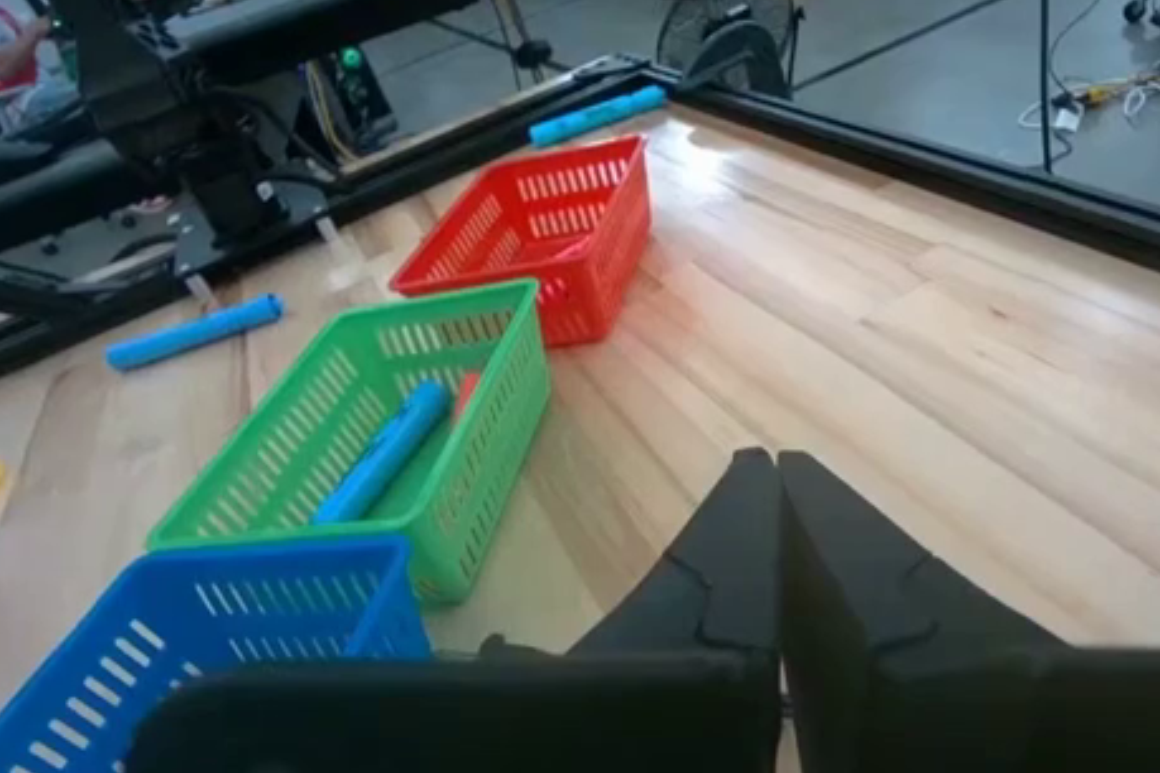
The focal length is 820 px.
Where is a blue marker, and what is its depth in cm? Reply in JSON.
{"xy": [256, 314], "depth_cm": 55.9}
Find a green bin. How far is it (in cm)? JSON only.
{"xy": [395, 344], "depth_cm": 40.8}
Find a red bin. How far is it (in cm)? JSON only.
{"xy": [547, 221], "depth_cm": 53.5}
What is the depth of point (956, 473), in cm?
29.4
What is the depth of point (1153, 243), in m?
0.363
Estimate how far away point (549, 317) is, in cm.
41.6
